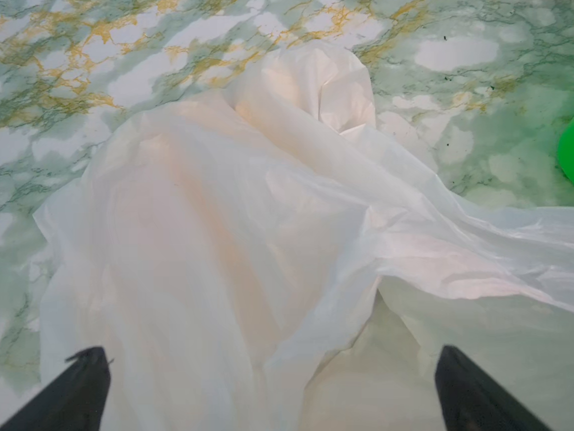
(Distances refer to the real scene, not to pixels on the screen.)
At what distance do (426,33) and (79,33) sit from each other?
1.263 feet

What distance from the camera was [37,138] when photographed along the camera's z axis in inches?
12.97

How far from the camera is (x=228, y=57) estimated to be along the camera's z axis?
1.118 ft

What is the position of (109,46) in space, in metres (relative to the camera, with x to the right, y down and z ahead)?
(-0.200, -0.179, 0.348)

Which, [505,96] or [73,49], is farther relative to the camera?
[73,49]

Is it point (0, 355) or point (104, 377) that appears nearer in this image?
point (104, 377)

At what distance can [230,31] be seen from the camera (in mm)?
347

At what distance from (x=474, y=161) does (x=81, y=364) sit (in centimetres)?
32.8

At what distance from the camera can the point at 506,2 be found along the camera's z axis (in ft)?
1.129

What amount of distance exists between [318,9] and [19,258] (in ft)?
1.246

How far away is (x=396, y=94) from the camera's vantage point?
0.329 metres

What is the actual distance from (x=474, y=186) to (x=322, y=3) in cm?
23.6

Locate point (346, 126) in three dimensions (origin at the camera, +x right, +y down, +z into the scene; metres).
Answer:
(0.047, -0.068, 0.267)

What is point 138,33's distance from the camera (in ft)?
1.148

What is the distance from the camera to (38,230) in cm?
31.0

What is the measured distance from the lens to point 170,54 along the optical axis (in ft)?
1.126

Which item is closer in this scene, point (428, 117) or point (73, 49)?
point (428, 117)

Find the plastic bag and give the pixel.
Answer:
(211, 230)
